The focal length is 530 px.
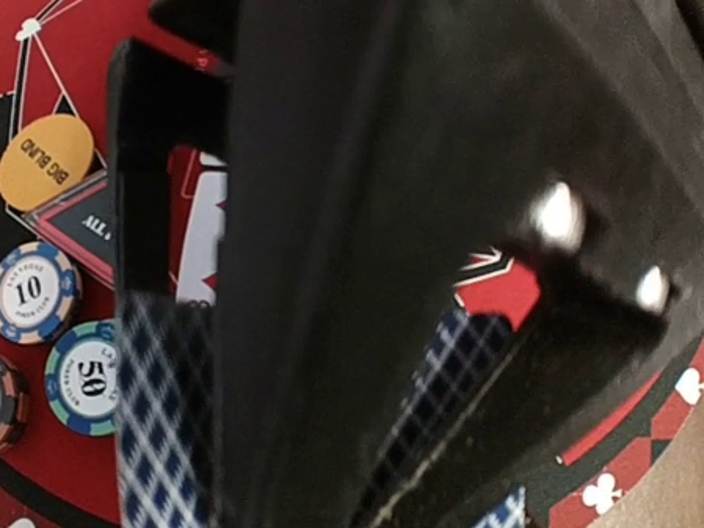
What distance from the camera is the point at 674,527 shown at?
0.534 feet

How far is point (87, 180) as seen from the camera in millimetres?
197

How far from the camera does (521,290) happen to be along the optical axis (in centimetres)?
19.3

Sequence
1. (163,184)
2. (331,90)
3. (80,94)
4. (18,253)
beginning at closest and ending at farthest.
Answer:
(331,90) < (163,184) < (18,253) < (80,94)

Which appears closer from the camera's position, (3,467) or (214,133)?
(214,133)

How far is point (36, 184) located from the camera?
0.639 ft

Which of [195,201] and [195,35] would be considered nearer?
[195,35]

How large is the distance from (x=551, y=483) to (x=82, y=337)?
0.568ft

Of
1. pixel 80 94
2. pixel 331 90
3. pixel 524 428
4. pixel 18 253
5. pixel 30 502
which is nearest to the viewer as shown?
pixel 331 90

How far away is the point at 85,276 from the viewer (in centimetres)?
18.6

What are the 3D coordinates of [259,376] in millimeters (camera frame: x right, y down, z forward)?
(-7, 8, 37)

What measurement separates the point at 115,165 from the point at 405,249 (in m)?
0.073

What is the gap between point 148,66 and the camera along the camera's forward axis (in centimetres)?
8.4

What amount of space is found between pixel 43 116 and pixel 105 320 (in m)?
0.109

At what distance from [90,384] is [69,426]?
0.055ft

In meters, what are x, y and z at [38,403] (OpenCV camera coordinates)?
(-0.117, 0.053, 0.169)

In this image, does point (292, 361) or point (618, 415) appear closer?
point (292, 361)

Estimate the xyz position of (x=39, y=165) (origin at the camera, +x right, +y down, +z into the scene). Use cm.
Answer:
(-13.5, -4.2, 19.8)

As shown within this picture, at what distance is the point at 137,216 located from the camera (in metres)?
0.089

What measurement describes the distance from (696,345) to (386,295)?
0.700 feet

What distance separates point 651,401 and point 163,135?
0.191 meters

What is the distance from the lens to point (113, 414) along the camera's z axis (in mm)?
161

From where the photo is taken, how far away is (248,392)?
3.9cm
